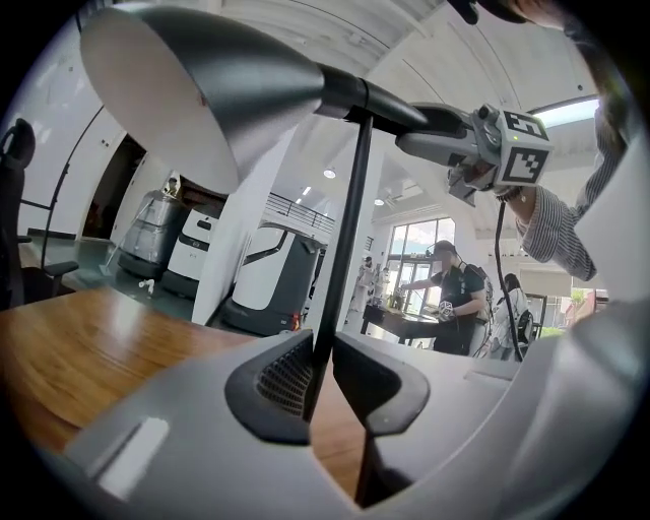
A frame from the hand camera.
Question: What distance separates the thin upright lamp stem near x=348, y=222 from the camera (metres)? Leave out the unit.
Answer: 0.108

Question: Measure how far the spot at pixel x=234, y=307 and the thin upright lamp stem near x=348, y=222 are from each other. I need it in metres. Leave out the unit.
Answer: 1.527

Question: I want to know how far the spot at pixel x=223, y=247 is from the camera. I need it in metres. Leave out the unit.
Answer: 1.053

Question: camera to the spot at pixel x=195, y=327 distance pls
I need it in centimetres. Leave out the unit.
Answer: 37.7

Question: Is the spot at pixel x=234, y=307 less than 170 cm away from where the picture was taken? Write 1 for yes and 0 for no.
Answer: 1

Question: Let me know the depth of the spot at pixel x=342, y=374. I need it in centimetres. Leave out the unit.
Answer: 8.8

